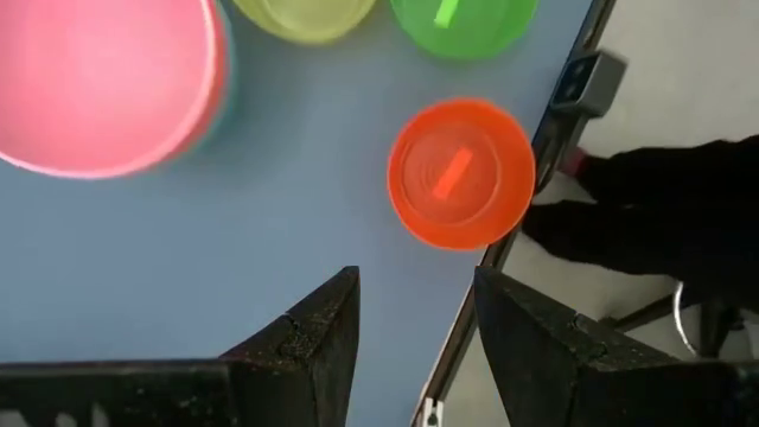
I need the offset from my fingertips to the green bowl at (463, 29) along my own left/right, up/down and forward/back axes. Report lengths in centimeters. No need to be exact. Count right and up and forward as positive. (6, 10, 27)
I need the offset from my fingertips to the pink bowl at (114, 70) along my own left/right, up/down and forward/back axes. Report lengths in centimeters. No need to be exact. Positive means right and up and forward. (-19, 6, 17)
